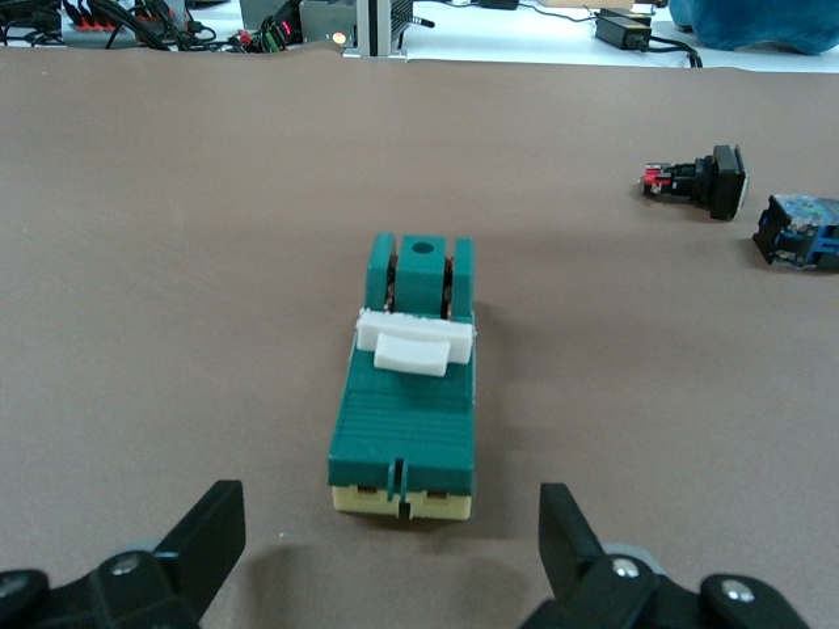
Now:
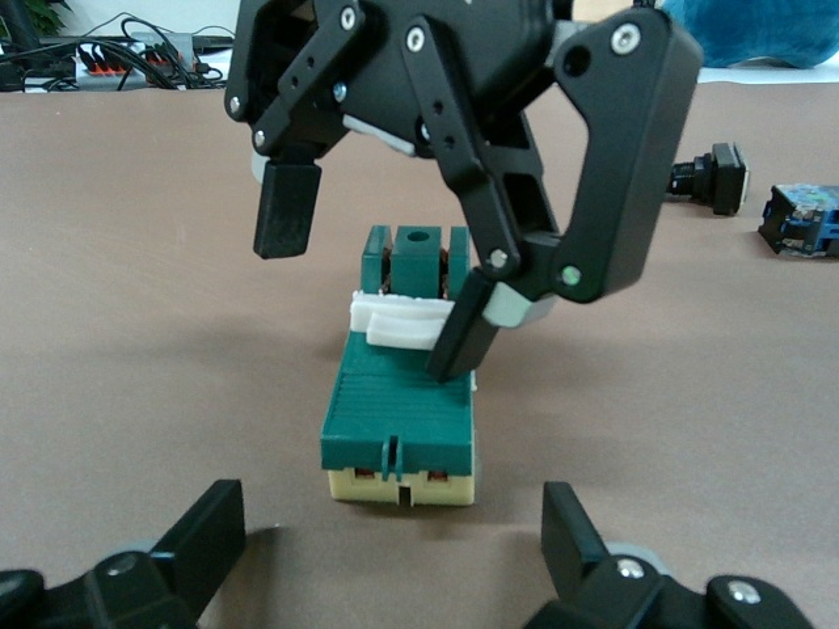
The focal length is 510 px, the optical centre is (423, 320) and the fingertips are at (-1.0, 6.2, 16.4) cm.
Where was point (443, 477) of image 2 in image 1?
[442, 495]
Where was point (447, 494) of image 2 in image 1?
[445, 510]
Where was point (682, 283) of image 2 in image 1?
[676, 293]
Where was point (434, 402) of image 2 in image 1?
[438, 424]
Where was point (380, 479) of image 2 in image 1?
[383, 496]
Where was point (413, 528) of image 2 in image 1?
[412, 541]
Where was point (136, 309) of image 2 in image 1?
[136, 302]
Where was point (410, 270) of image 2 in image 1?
[415, 285]
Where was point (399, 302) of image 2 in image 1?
[405, 322]
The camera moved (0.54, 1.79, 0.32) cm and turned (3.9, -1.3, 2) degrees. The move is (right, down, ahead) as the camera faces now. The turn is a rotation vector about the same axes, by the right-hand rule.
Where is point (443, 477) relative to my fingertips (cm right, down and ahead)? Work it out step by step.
In image 1: (442, 495)
Lens distortion: small
With the camera's turn undone = (442, 495) rotated by (-3.9, 1.3, -2) degrees = (461, 534)
Disparity in y = 534 - 477 = 57 px
Pixels from centre = 534 - 320 = 214 px
Depth = (focal length · move down - pixels from centre · move ahead) / disparity = (510 · 1.79 - 214 · 0.32) / 57 = (912.9 - 68.48) / 57 = 844.42 / 57 = 14.8 cm
Right of the camera = (x - centre x) · depth / focal length = (443 - 423) · 14.8 / 510 = 0.6 cm
Down from the camera = (y - centre y) · depth / focal length = (477 - 320) · 14.8 / 510 = 4.6 cm
From the fingertips = (right, down, depth) - fingertips = (0.6, 4.6, 14.8) - (-1.0, 6.2, 16.4) = (1.6, -1.6, -1.6) cm
Is that point where the fingertips would close? maybe
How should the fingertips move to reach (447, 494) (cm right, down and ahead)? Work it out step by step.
In image 1: (445, 510)
Lens distortion: small
With the camera's turn undone = (445, 510) rotated by (-3.9, 1.3, -2) degrees = (465, 550)
Disparity in y = 550 - 494 = 56 px
Pixels from centre = 550 - 320 = 230 px
Depth = (focal length · move down - pixels from centre · move ahead) / disparity = (510 · 1.79 - 230 · 0.32) / 56 = (912.9 - 73.6) / 56 = 839.3 / 56 = 15.0 cm
Right of the camera = (x - centre x) · depth / focal length = (447 - 423) · 15.0 / 510 = 0.7 cm
Down from the camera = (y - centre y) · depth / focal length = (494 - 320) · 15.0 / 510 = 5.1 cm
From the fingertips = (right, down, depth) - fingertips = (0.7, 5.1, 15.0) - (-1.0, 6.2, 16.4) = (1.7, -1.1, -1.4) cm
Is that point where the fingertips would close? maybe
